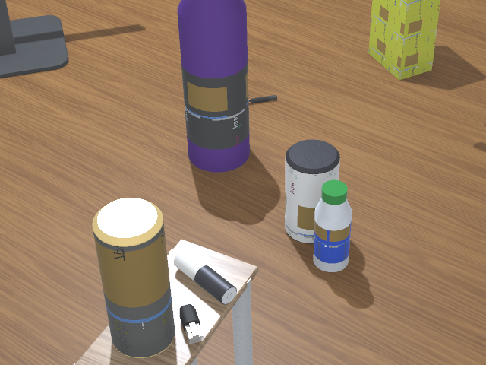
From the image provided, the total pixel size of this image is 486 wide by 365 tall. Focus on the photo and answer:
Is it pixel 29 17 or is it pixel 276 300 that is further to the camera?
pixel 29 17

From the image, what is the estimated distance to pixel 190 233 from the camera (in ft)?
3.90

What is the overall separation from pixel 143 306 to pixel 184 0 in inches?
21.35

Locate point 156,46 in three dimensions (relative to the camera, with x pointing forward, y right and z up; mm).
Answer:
(1544, -146, 227)

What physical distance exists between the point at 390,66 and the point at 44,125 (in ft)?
1.79

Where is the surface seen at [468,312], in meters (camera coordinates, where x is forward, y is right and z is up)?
(1.072, 0.263, -0.152)

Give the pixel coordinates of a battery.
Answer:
(205, 277)

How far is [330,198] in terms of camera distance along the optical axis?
106.2cm

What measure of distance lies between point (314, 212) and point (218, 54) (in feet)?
0.77

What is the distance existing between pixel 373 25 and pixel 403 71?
93 mm

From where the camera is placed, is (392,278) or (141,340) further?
(392,278)

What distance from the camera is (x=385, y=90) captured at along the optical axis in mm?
1428

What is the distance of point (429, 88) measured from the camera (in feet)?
4.69

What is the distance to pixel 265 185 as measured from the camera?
49.58 inches

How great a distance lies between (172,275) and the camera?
828 millimetres

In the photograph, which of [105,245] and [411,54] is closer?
[105,245]

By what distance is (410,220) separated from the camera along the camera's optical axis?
119.8 cm

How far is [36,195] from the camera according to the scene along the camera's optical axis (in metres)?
1.25

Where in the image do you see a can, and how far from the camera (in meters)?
(307, 185), 1.102 meters
